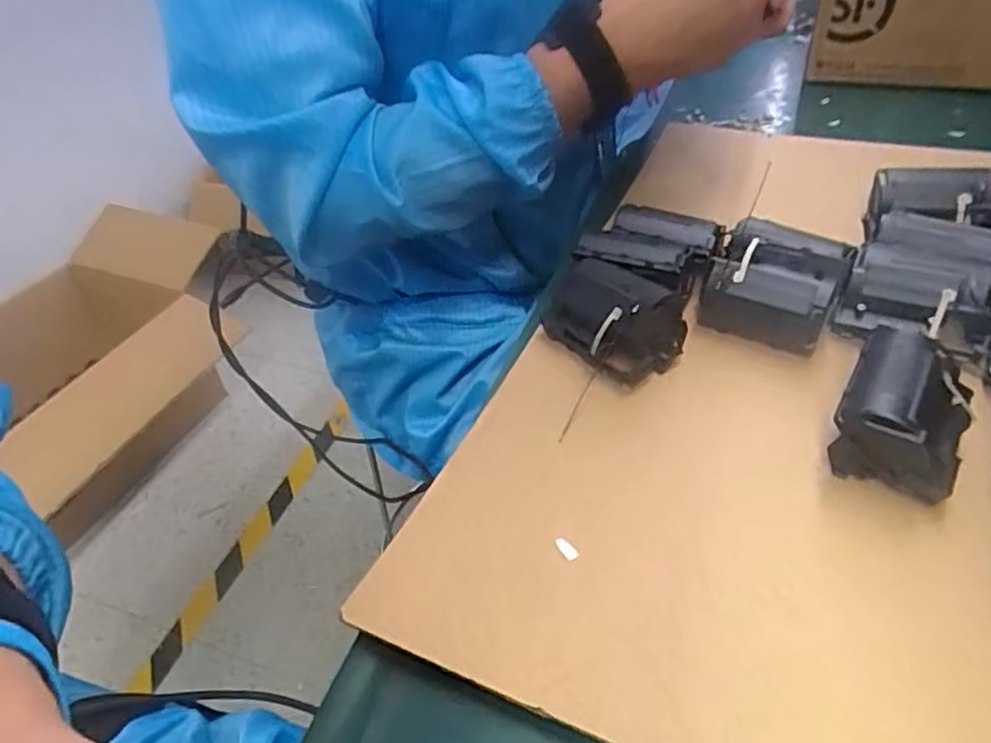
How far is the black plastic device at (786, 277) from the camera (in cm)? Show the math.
Edge pixels: (709, 266), (834, 303)
True span ≈ 7.4 cm
Apparent span = sqrt((834 - 709)^2 + (303 - 266)^2) = 130 px
Focal length ≈ 660 px
Distance = focal length * true span / apparent span = 660 * 7.4 / 130 = 37.6 cm
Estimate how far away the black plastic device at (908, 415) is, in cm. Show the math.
Edge pixels: (932, 338), (887, 486)
True span ≈ 6.9 cm
Apparent span = sqrt((932 - 887)^2 + (486 - 338)^2) = 155 px
Distance = focal length * true span / apparent span = 660 * 6.9 / 155 = 29.4 cm
